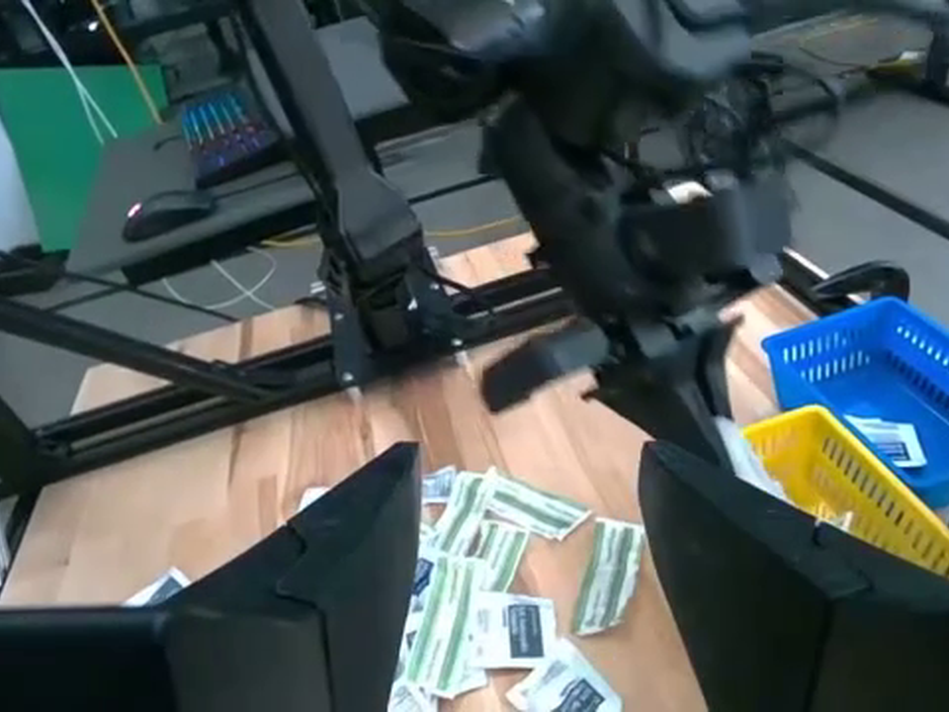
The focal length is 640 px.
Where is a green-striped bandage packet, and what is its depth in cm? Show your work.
Location: (609, 580)
Edges: (585, 573), (633, 585)
Size in pixels = √((633 − 585)² + (585 − 573)²) = 49 px
True size ≈ 3.1 cm
Depth = focal length × true size / size in pixels = 640 × 3.1 / 49 = 40.5 cm
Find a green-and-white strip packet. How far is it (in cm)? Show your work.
Location: (530, 507)
Edges: (492, 494), (577, 526)
Size in pixels = √((577 − 492)² + (526 − 494)²) = 91 px
True size ≈ 6.7 cm
Depth = focal length × true size / size in pixels = 640 × 6.7 / 91 = 47.1 cm
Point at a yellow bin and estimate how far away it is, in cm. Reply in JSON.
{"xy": [833, 475], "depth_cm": 40.7}
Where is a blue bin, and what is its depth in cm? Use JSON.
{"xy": [872, 362], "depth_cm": 49.7}
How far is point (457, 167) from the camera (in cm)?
288.4
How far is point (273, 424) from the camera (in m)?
0.593
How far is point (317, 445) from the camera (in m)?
0.560
